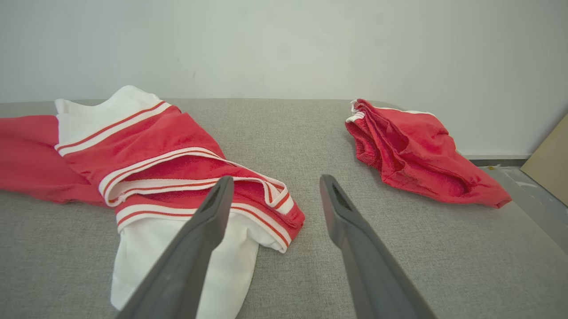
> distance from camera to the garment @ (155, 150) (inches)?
8.4
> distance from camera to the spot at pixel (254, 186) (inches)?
7.8
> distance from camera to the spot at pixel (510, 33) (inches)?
23.0
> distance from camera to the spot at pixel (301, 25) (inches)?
20.9
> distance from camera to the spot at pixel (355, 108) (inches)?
12.4
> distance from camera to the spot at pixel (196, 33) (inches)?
20.4
